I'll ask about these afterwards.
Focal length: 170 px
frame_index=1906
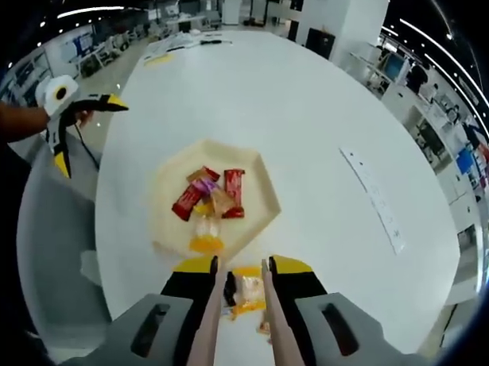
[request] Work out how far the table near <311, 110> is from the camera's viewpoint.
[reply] 17 inches
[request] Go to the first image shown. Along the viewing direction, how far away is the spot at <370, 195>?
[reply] 12 inches
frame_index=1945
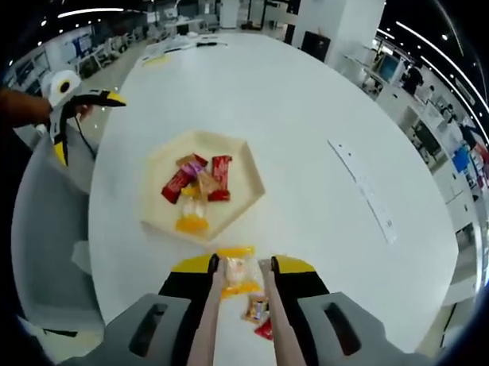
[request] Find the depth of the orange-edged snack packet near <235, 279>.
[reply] 8 inches
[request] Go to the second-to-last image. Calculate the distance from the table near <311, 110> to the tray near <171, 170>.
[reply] 16 inches
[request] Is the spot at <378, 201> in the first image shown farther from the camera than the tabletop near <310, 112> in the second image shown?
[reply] No
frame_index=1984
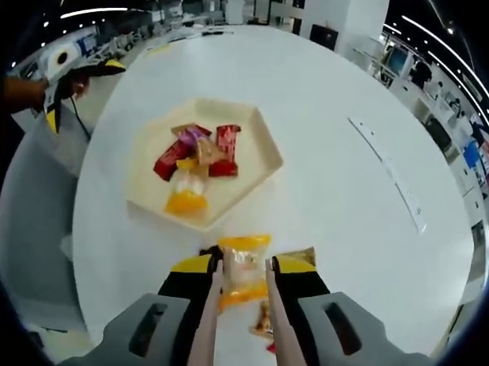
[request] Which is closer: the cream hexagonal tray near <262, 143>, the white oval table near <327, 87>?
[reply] The cream hexagonal tray
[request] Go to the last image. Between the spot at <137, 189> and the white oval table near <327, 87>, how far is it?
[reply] 20 inches
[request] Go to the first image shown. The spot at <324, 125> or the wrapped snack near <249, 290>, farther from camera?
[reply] The spot at <324, 125>
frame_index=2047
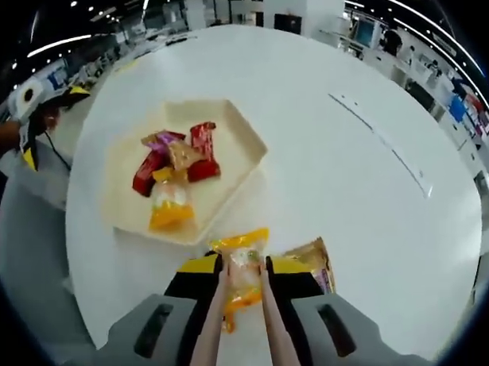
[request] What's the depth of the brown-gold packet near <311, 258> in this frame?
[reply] 5 inches
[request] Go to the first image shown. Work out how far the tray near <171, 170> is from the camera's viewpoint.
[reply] 11 inches
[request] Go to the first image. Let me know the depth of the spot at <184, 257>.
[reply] 9 inches
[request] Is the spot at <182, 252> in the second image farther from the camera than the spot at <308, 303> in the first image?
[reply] Yes
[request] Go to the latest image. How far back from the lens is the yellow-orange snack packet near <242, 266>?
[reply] 5 inches
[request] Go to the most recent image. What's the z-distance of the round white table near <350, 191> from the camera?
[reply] 7 inches
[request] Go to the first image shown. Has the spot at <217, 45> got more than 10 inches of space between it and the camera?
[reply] Yes
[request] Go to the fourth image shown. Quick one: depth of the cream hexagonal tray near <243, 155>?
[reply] 8 inches
